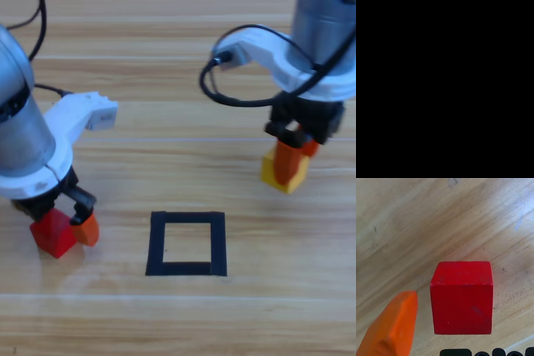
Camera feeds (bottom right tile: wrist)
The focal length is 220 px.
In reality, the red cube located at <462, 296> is 3.9 cm wide.
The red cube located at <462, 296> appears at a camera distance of 14.1 cm.
